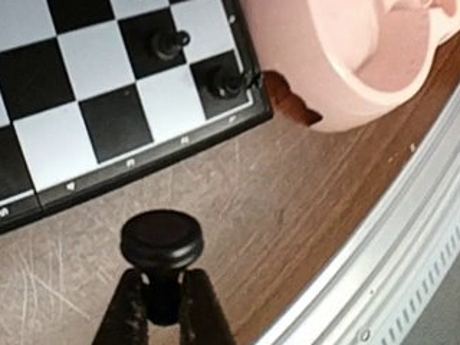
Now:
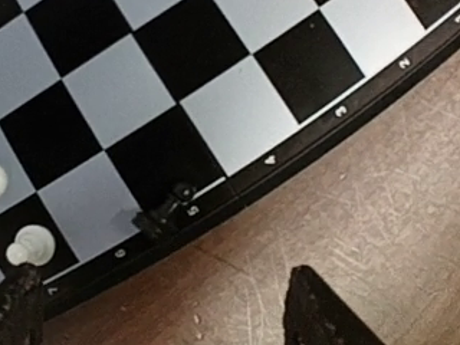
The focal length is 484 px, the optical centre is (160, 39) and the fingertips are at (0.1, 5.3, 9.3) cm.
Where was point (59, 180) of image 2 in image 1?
out of view
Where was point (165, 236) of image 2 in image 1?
out of view
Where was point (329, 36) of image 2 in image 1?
[137, 105]
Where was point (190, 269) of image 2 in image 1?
out of view
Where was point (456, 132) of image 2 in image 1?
[205, 199]
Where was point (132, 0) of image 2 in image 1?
out of view
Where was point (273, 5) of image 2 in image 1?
[104, 68]
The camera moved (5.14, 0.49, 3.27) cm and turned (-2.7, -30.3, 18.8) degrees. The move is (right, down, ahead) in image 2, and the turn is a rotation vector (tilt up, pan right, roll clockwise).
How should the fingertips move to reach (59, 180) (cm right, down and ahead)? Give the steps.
Match in image 1: out of view, so can't triangulate
Estimated depth: about 17.4 cm
Right of the camera: about -3.8 cm
Down from the camera: about 5.3 cm
Offset = (right, down, depth) - fingertips = (-3.8, 5.3, 17.4) - (0.1, 5.3, 9.3) = (-3.9, 0.0, 8.1) cm
Between the fingers? no
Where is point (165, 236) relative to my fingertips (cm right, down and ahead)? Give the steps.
Match in image 1: out of view, so can't triangulate
Estimated depth: about 16.4 cm
Right of the camera: about 0.2 cm
Down from the camera: about 7.1 cm
Offset = (right, down, depth) - fingertips = (0.2, 7.1, 16.4) - (0.1, 5.3, 9.3) = (0.1, 1.8, 7.1) cm
Between the fingers? no
